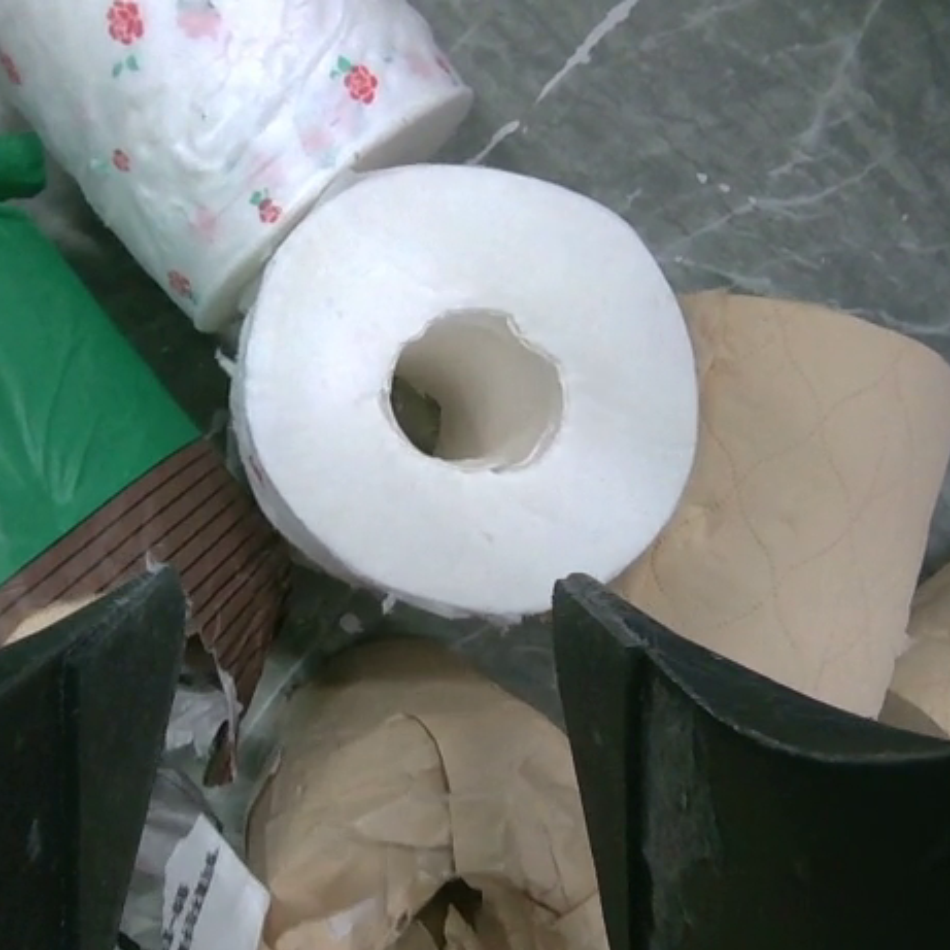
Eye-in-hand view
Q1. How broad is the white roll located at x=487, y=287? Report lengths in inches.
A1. A grasp on the white roll located at x=487, y=287 requires a jaw opening of about 4.4 inches.

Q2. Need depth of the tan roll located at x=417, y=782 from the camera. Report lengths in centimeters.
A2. Looking through the camera, the tan roll located at x=417, y=782 is about 18.2 centimeters away.

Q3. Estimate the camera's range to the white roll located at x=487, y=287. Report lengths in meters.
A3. The depth of the white roll located at x=487, y=287 is 0.190 meters.

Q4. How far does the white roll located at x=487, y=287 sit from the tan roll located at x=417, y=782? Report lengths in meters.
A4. In the real scene, the tan roll located at x=417, y=782 and the white roll located at x=487, y=287 are separated by 0.115 meters, point to point.

